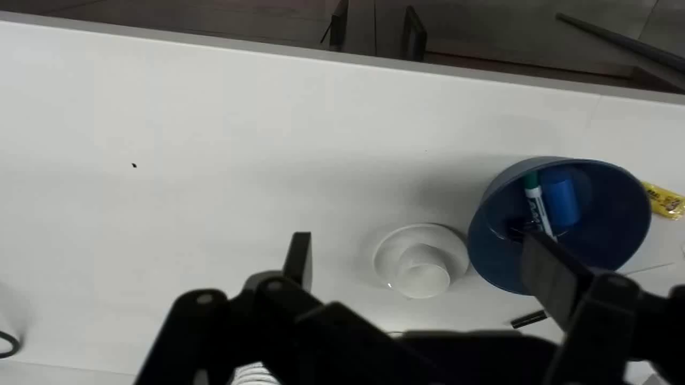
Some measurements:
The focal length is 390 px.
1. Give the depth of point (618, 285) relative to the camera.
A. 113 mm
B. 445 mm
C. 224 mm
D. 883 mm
A.
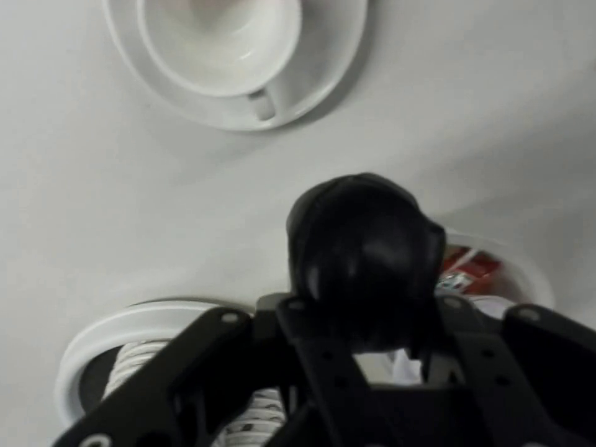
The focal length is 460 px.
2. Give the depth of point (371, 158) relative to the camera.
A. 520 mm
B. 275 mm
B.
